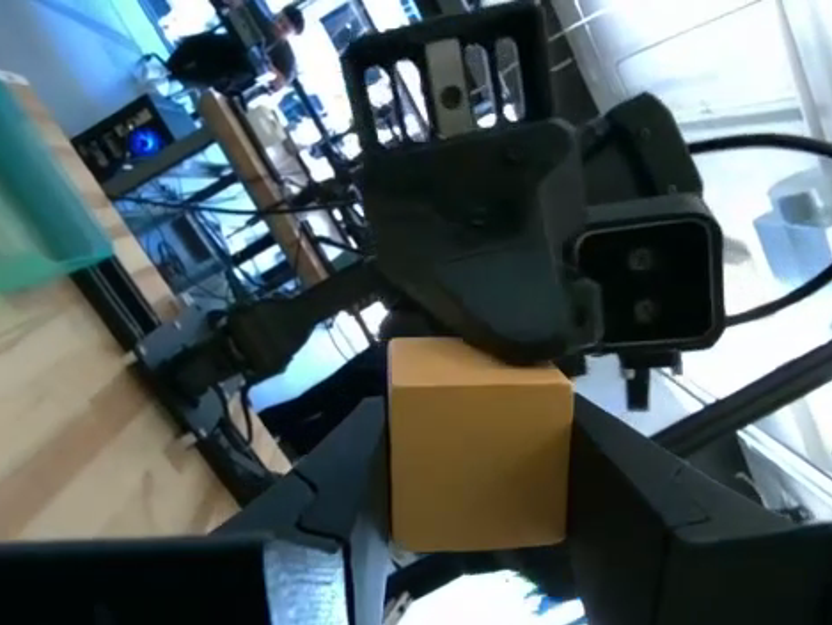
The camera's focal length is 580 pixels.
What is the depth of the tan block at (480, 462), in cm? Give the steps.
Physical size ≈ 3.4 cm
Endpoints: (480, 354), (480, 549)
Size in the image = 549 - 354 = 195 px
Distance = focal length · physical size / size in the image = 580 · 3.4 / 195 = 10.1 cm
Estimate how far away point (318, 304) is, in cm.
60.8
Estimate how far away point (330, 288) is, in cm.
60.3
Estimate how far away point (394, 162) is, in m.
0.15
